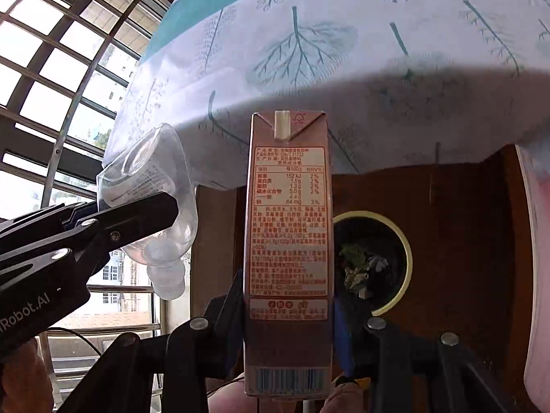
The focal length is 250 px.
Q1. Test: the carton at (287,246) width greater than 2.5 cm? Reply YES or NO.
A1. YES

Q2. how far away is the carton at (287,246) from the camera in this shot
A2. 4.0 in

